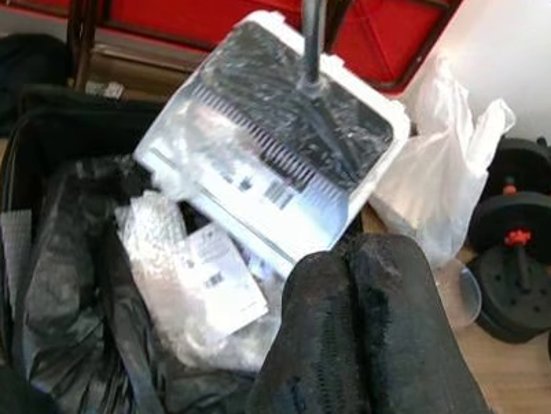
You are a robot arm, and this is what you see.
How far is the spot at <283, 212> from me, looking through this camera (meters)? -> 0.664 meters.
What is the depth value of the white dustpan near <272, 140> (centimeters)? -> 65.5 centimeters.
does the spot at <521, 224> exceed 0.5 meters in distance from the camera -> Yep.
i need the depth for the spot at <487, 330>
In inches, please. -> 43.1 inches.
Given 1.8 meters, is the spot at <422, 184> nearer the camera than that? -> Yep.
